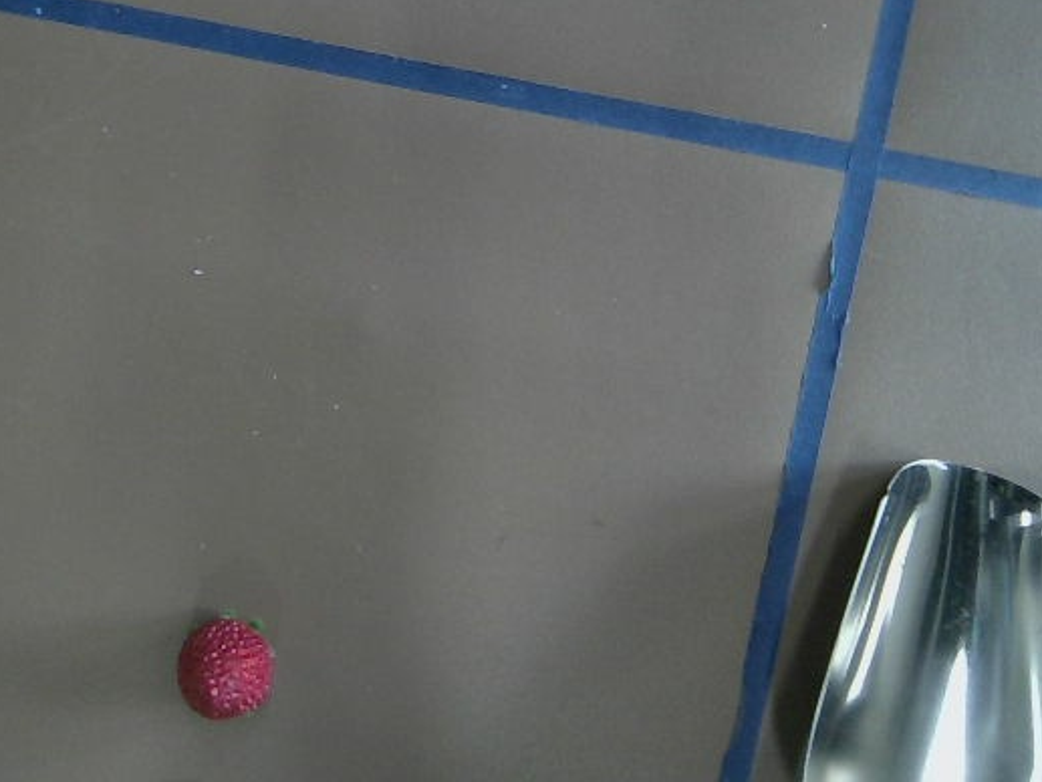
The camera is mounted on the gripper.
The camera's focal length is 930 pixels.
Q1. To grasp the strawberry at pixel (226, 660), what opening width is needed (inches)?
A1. 1.2 in

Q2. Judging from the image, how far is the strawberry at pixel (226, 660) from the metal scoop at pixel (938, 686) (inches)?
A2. 8.9 in

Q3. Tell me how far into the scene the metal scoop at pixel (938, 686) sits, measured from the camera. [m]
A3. 0.291 m

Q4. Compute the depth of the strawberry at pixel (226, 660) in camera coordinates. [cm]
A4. 30.1 cm

